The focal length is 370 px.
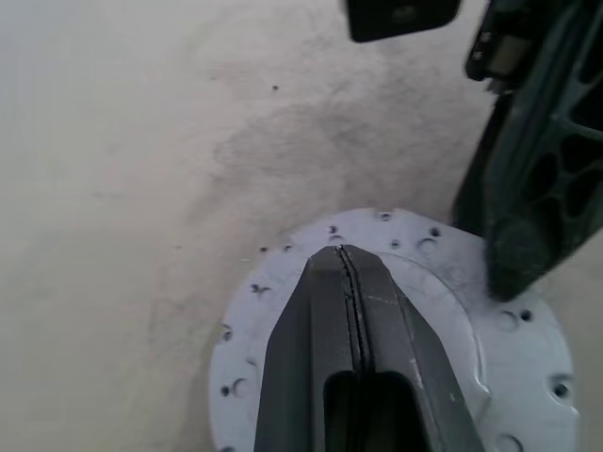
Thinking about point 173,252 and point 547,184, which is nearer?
point 547,184

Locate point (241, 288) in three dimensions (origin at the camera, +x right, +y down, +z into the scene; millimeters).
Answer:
(-18, 19, 112)

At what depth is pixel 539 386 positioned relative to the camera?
0.289 ft

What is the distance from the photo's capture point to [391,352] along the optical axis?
0.196 ft

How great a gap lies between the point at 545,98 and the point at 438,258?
0.154ft

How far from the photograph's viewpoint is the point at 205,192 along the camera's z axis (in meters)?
0.160

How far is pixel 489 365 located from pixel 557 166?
0.049 meters

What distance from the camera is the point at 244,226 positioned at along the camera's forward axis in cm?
15.1

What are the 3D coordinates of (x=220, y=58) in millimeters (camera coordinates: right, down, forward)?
(-45, -91, 198)

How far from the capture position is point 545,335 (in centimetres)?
9.3

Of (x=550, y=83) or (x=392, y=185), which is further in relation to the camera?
(x=392, y=185)

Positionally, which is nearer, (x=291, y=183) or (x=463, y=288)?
(x=463, y=288)

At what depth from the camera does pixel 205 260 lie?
0.146 metres

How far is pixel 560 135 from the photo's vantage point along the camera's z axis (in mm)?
77

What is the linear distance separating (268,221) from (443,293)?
0.249ft

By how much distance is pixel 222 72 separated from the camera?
193mm

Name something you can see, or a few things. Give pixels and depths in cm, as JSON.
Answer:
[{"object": "lid", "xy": [442, 283], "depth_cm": 10.0}]

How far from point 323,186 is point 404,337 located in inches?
3.96
